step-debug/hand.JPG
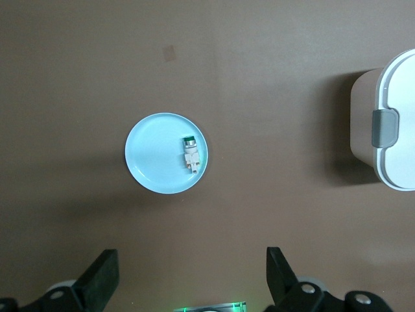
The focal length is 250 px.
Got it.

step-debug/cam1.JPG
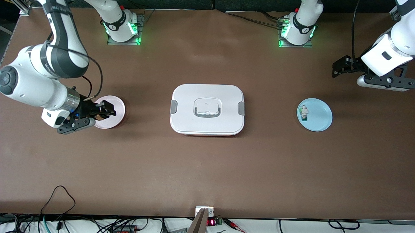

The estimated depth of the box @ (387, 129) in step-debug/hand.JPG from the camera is 41 cm.
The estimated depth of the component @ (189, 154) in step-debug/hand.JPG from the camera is 54 cm.
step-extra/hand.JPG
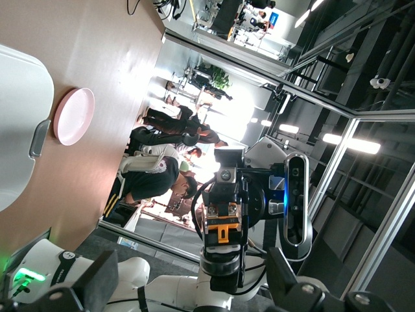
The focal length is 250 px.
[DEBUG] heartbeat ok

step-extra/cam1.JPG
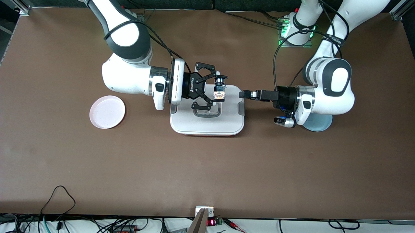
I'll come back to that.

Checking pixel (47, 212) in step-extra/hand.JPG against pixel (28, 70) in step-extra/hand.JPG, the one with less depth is pixel (28, 70) in step-extra/hand.JPG.
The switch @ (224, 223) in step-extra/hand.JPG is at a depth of 32 cm.
